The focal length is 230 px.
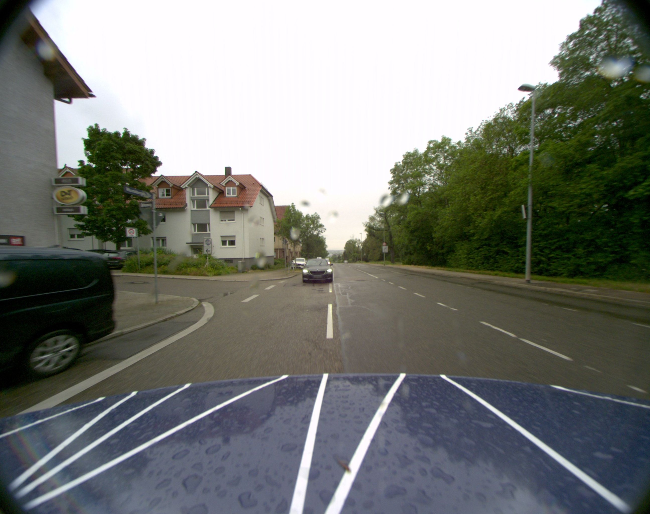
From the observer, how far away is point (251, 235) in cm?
2537

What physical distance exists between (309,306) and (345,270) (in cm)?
1463

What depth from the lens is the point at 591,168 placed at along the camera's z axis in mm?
10483

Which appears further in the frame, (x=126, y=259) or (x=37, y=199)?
(x=126, y=259)

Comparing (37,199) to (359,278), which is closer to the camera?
(37,199)

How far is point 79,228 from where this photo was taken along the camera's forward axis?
67.5 feet

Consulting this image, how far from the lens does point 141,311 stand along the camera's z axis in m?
7.21

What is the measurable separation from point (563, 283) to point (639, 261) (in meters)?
3.79

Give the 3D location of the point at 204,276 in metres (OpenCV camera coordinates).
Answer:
(-8.88, 1.20, 16.56)

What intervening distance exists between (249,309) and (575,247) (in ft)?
56.5

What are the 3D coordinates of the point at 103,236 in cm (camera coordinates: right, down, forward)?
(-2078, -216, 2126)

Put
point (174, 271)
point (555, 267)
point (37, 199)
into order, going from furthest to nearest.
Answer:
1. point (174, 271)
2. point (555, 267)
3. point (37, 199)

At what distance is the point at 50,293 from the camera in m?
3.21

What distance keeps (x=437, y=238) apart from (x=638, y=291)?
89.9ft

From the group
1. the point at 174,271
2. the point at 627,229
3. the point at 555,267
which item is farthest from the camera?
the point at 174,271

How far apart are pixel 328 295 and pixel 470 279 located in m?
8.84

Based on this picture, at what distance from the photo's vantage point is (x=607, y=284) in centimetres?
965

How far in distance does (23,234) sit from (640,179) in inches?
881

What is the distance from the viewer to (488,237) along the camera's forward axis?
19.0m

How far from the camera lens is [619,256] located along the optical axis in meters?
11.4

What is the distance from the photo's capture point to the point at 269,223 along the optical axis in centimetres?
3333

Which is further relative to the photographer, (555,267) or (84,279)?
(555,267)

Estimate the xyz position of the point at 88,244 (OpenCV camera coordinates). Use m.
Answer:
(-25.46, -1.66, 24.44)
